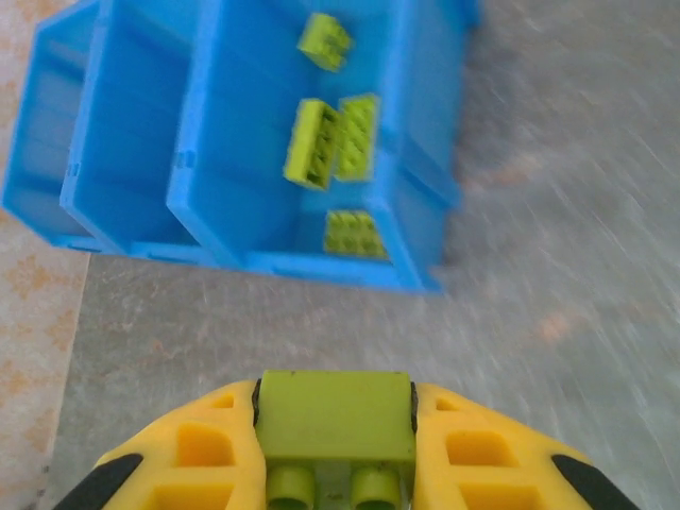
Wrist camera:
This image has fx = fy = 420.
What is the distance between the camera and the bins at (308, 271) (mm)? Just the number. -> 274
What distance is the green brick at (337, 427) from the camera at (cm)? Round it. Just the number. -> 7
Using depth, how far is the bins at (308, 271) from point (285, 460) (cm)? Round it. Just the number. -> 21
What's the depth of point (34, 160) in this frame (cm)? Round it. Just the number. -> 45
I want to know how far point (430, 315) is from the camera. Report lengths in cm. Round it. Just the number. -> 28
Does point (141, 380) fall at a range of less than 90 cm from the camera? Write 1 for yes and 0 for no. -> 1
